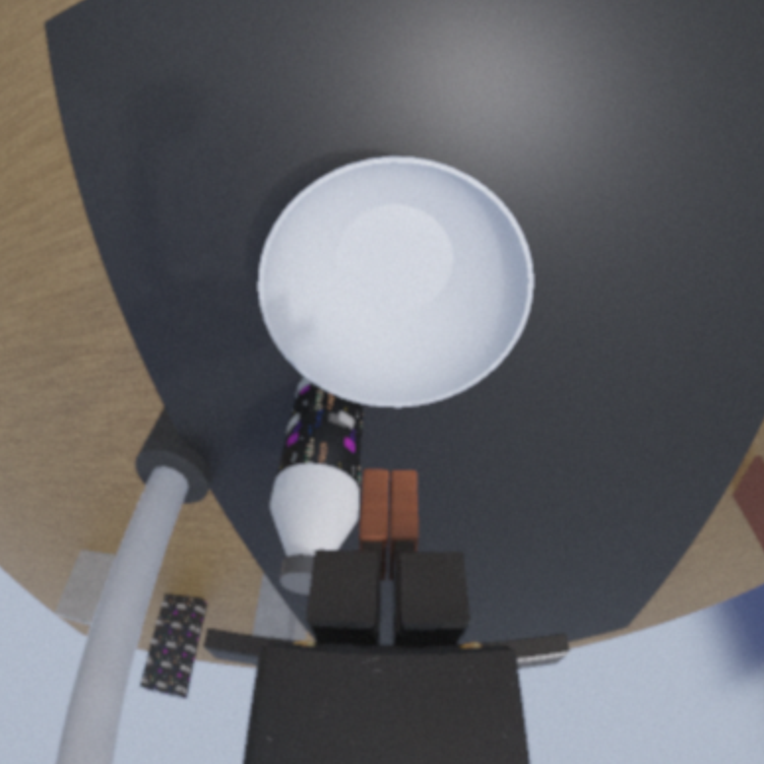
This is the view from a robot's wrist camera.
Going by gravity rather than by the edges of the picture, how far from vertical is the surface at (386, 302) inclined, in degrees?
88°.

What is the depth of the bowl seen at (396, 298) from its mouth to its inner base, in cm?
6.1 centimeters.

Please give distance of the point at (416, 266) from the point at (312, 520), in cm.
18.7 centimeters.

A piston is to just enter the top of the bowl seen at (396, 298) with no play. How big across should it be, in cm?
16.0 centimeters.

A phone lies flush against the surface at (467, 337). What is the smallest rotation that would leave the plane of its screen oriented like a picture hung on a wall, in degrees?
33°.

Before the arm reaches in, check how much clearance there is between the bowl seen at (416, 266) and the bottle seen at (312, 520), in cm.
2.9 centimeters.

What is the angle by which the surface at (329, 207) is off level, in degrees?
47°.

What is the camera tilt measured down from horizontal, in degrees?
53°.

